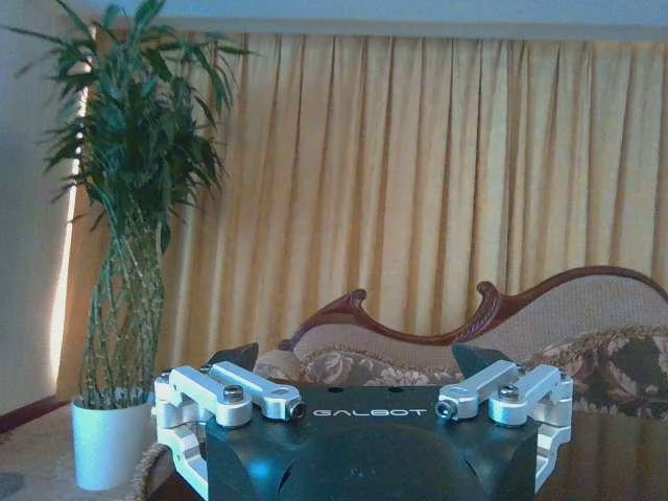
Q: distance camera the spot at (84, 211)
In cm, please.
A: That's 247.0 centimetres.
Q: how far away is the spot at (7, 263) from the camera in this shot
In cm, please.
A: It's roughly 208.7 centimetres from the lens.
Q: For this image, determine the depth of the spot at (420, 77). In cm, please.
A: Its depth is about 236.0 centimetres.
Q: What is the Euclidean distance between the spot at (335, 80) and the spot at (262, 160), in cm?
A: My estimate is 63.4 centimetres.
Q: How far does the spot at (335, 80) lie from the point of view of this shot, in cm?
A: 240.8 centimetres.
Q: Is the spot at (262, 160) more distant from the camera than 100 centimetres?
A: yep
